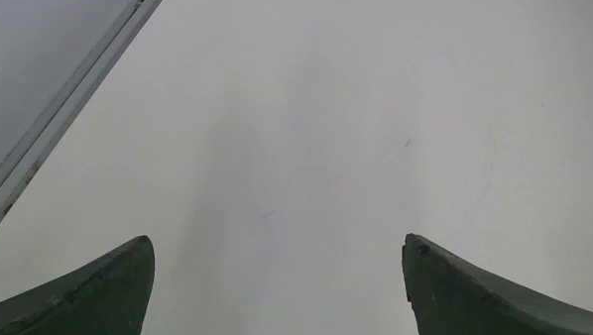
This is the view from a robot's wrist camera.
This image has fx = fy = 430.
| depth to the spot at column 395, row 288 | 24.4 cm. |
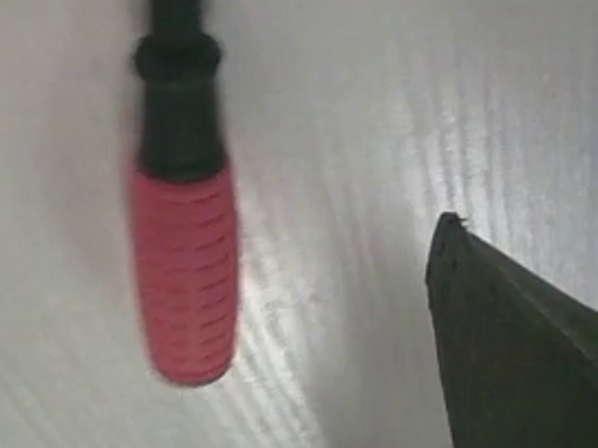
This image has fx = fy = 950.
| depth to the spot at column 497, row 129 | 19.8 cm. |
